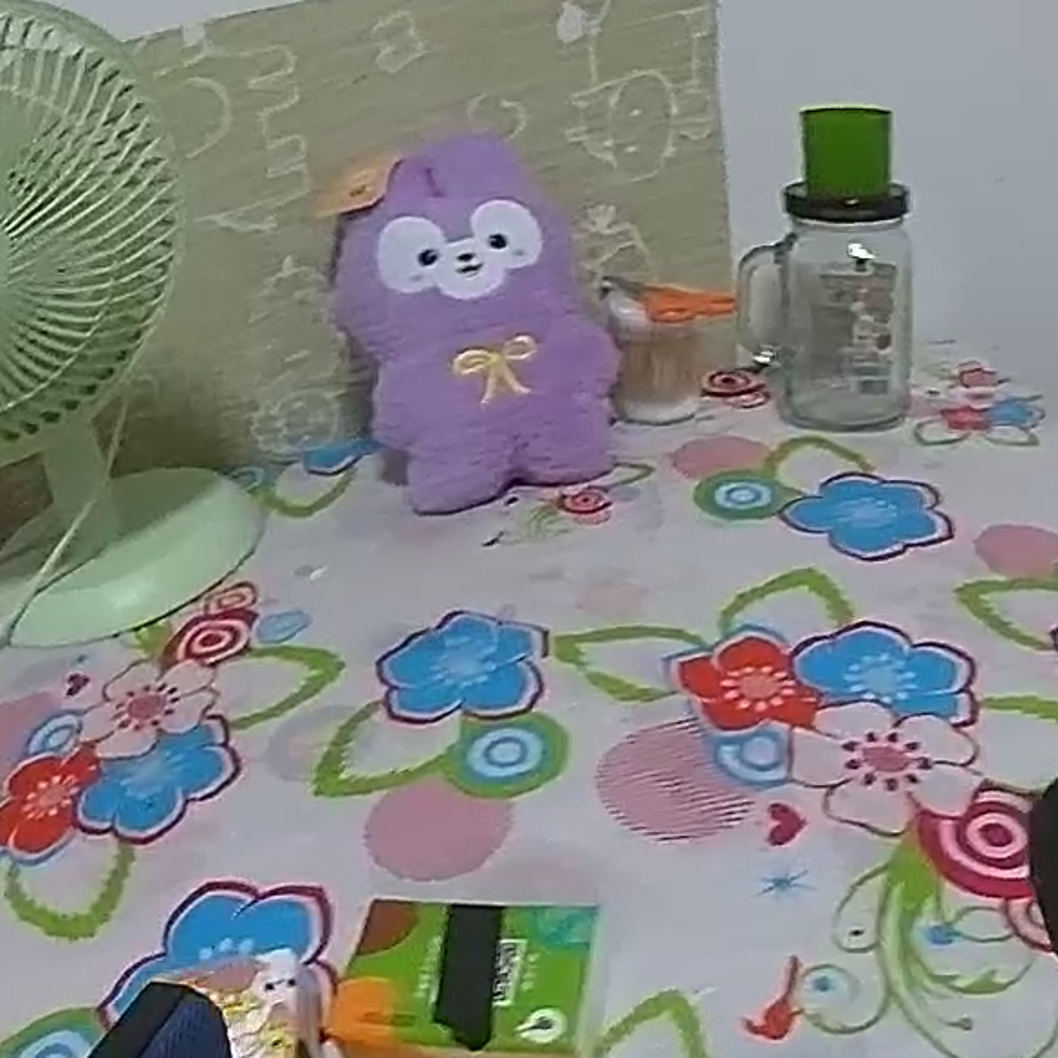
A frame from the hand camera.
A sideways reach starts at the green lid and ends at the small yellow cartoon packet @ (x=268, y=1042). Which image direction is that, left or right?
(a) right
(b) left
b
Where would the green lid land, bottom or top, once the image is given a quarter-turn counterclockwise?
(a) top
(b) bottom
a
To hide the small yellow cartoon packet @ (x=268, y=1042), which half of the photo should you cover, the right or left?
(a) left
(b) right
a
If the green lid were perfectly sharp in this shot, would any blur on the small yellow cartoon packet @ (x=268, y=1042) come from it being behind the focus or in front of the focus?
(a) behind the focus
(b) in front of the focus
b
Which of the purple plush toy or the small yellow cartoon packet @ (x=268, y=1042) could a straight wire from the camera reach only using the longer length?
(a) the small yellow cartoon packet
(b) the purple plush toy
b
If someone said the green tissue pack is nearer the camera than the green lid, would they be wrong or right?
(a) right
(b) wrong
a
